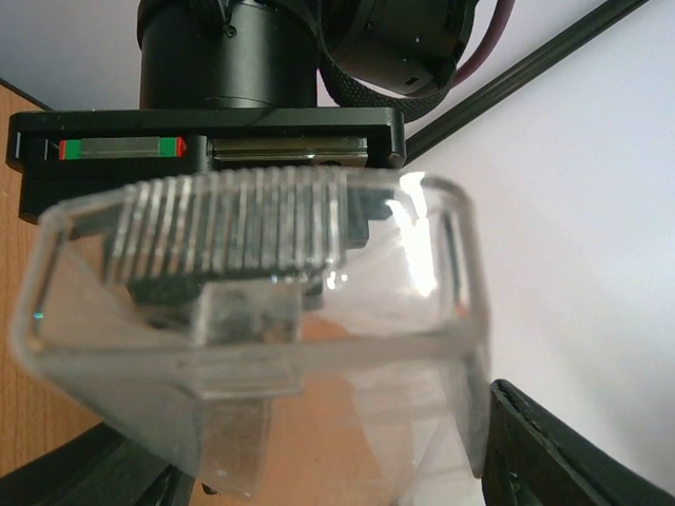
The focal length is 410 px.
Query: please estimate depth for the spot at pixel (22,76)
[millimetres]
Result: 449 millimetres.
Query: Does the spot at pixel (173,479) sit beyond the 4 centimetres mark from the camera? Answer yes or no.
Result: yes
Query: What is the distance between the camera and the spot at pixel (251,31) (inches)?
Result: I'd estimate 4.5 inches.
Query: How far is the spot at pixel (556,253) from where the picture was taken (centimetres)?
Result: I'd estimate 60.1 centimetres.
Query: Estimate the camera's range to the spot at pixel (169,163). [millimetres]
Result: 100 millimetres.
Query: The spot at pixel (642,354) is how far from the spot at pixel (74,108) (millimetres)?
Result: They're about 767 millimetres apart.
